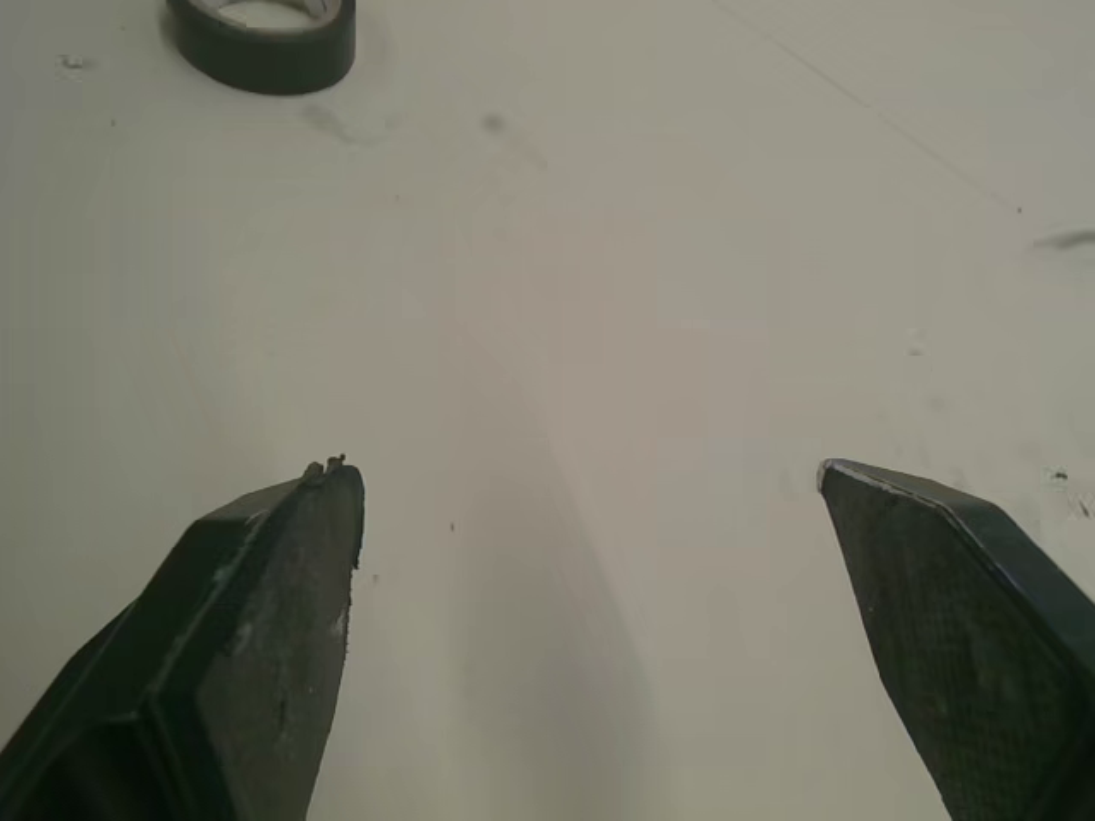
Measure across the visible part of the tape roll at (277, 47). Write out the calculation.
Actual size ≈ 4.9 cm
Edges: (180, 47), (353, 47)
Size in pixels = 353 - 180 = 173 px
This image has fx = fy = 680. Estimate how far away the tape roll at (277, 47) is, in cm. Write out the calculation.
Depth = focal length * actual size / size in pixels = 680 * 4.9 / 173 = 19.3 cm
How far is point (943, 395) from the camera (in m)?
0.210
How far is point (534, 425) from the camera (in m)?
0.165
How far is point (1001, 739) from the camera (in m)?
0.062
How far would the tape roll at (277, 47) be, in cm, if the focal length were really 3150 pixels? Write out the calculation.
Depth = focal length * actual size / size in pixels = 3150 * 4.9 / 173 = 89.2 cm
